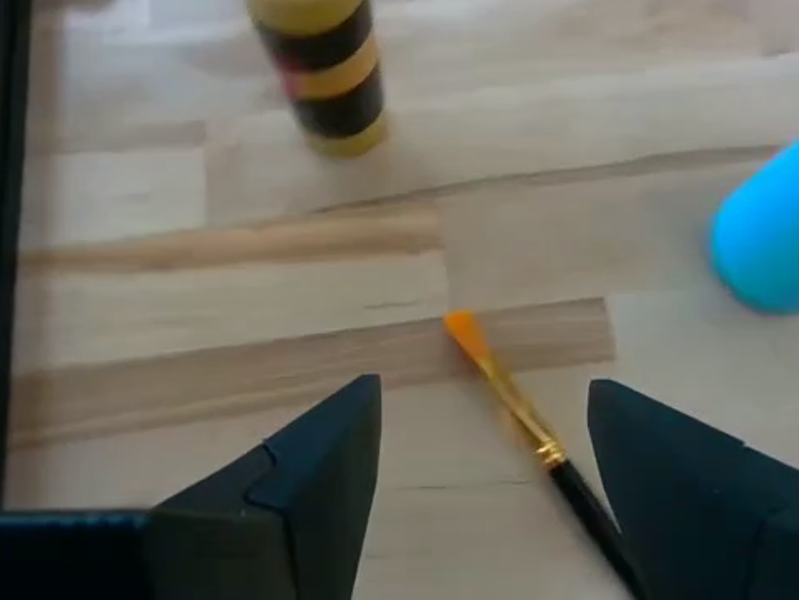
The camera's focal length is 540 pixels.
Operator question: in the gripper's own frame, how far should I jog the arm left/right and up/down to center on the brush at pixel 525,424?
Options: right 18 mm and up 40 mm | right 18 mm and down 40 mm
right 18 mm and down 40 mm
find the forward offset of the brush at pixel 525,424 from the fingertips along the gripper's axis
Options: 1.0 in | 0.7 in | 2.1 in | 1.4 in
2.1 in
